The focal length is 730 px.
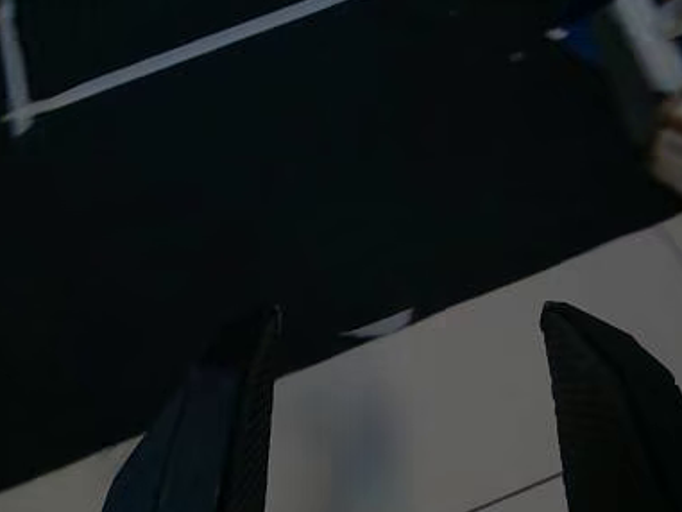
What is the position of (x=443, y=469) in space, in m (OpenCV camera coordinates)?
(0.105, 0.221, 0.757)

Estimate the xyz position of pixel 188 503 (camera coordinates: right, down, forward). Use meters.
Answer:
(-0.015, 0.024, 0.070)

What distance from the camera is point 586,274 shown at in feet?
2.777

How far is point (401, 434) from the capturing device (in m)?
0.786

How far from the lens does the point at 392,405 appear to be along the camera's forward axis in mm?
805

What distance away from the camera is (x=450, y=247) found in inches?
35.28

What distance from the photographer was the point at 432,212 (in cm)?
92.9

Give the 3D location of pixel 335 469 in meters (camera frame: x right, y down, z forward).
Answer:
(-0.006, 0.227, 0.777)

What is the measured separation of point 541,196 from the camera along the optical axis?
91.3 cm

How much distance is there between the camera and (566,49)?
103.9 cm

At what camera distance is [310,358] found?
33.50 inches

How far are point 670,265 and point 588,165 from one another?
168 mm

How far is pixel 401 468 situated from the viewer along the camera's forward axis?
2.515 feet

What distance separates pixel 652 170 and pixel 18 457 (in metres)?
0.832

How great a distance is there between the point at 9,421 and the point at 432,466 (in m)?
0.507

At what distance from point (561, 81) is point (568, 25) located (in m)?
0.109

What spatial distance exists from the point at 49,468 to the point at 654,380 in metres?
0.864

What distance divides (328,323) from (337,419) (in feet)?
0.394
